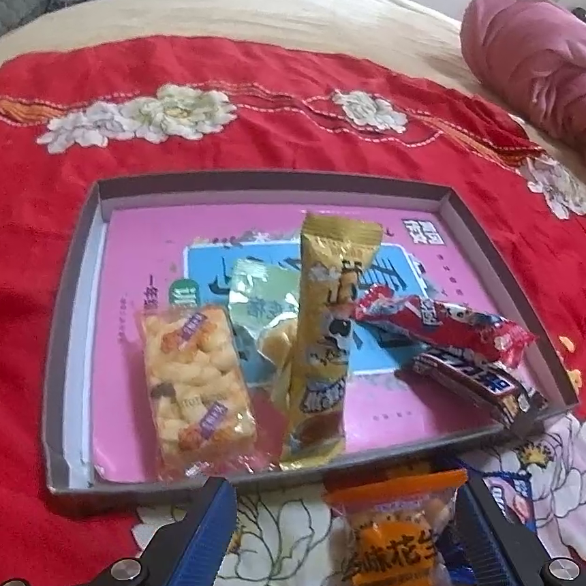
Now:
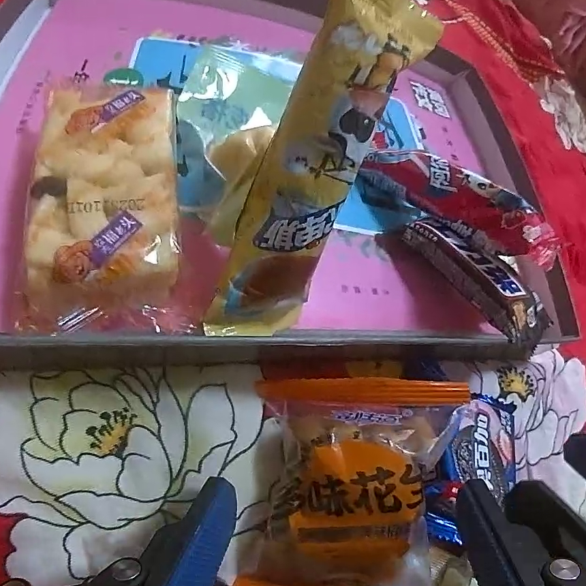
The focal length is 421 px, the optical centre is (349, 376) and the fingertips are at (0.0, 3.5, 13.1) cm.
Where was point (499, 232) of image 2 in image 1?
[480, 347]
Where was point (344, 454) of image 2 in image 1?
[381, 531]
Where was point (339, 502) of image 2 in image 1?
[382, 562]
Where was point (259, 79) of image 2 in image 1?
[282, 274]
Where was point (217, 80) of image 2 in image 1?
[252, 285]
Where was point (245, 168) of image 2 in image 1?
[286, 354]
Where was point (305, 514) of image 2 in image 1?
[362, 574]
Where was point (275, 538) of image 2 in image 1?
out of view
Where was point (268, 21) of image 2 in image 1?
[278, 205]
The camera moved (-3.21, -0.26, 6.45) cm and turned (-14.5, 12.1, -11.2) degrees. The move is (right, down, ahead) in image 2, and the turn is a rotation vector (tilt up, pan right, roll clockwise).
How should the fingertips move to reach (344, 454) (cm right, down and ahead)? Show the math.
In image 1: (381, 531)
Lens distortion: small
Corrected for the turn = (381, 531) rotated by (14.5, -12.1, 11.2) degrees = (273, 414)
Disparity in x = 273 - 344 = -71 px
Pixels from centre = 273 - 349 = -76 px
Depth = (focal length * move right - pixels from centre * move ahead) / disparity = (421 * (-3.21) - (-76) * 6.45) / (-71) = (-1351.41 - (-490.2)) / (-71) = -861.21 / (-71) = 12.1 cm
Right of the camera = (x - centre x) * depth / focal length = (344 - 349) * 12.1 / 421 = -0.1 cm
Down from the camera = (y - centre y) * depth / focal length = (454 - 376) * 12.1 / 421 = 2.2 cm
Offset = (right, down, depth) - fingertips = (-0.1, 2.2, 12.1) - (0.0, 3.5, 13.1) = (-0.1, -1.3, -1.0) cm
Is that point where the fingertips would close? maybe
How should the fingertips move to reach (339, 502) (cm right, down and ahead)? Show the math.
In image 1: (382, 562)
Lens distortion: large, but it has little effect on this depth
Corrected for the turn = (382, 562) rotated by (14.5, -12.1, 11.2) degrees = (269, 441)
Disparity in x = 269 - 339 = -70 px
Pixels from centre = 269 - 349 = -80 px
Depth = (focal length * move right - pixels from centre * move ahead) / disparity = (421 * (-3.21) - (-80) * 6.45) / (-70) = (-1351.41 - (-516)) / (-70) = -835.41 / (-70) = 11.9 cm
Right of the camera = (x - centre x) * depth / focal length = (339 - 349) * 11.9 / 421 = -0.3 cm
Down from the camera = (y - centre y) * depth / focal length = (502 - 376) * 11.9 / 421 = 3.6 cm
Offset = (right, down, depth) - fingertips = (-0.3, 3.6, 11.9) - (0.0, 3.5, 13.1) = (-0.3, 0.1, -1.2) cm
Is that point where the fingertips would close? yes
